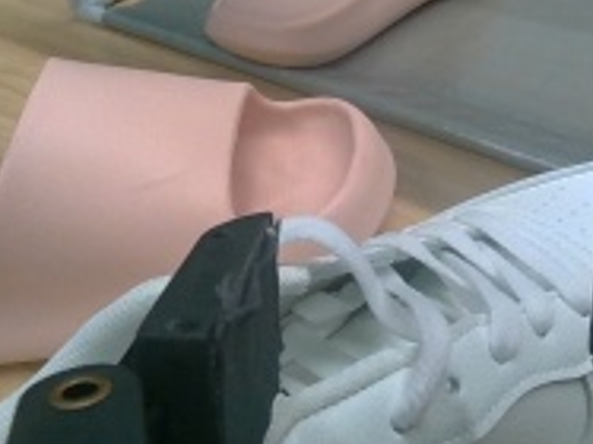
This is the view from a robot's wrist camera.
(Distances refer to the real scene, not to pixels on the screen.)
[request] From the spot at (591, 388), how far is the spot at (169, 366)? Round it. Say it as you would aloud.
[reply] twelve centimetres
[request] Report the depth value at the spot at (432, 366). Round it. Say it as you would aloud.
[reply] twelve centimetres
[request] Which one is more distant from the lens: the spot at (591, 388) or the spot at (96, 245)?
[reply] the spot at (96, 245)
